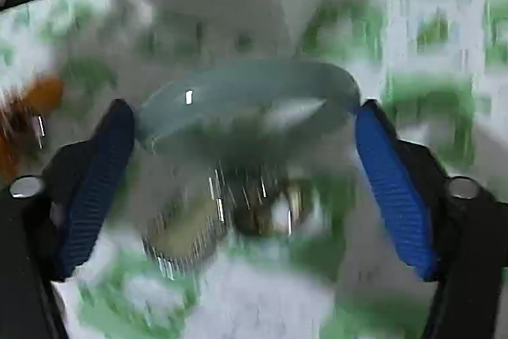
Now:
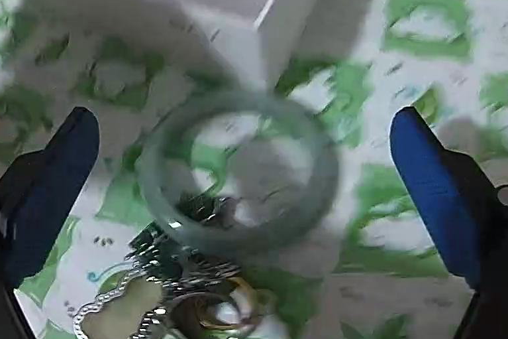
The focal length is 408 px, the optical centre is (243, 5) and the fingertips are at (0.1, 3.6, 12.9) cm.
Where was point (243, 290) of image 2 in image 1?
[292, 189]
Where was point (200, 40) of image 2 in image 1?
[237, 4]
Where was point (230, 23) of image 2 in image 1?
out of view
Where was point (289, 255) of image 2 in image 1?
[328, 158]
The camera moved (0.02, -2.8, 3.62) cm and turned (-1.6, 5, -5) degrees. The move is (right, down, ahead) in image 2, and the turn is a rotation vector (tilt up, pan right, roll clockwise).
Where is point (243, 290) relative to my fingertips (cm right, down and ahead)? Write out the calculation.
Match in image 1: (292, 189)
Lens distortion: too large to triangulate
Depth by eye ≈ 11.6 cm
Right of the camera ≈ 0.0 cm
Down from the camera ≈ 9.8 cm
From the fingertips = (right, down, depth) - fingertips = (0.0, 9.8, 11.6) - (0.1, 3.6, 12.9) = (-0.1, 6.2, -1.3) cm
Would closing now pinch that exact spot? no
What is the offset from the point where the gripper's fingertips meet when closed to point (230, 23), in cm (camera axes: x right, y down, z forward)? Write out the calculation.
Match in image 1: out of view, so can't triangulate
Depth by eye ≈ 14.7 cm
Right of the camera = (x - centre x) · depth / focal length = (230 - 243) · 14.7 / 408 = -0.5 cm
Down from the camera = (y - centre y) · depth / focal length = (23 - 5) · 14.7 / 408 = 0.6 cm
From the fingertips = (right, down, depth) - fingertips = (-0.5, 0.6, 14.7) - (0.1, 3.6, 12.9) = (-0.6, -3.0, 1.8) cm
Would closing now pinch that exact spot? no
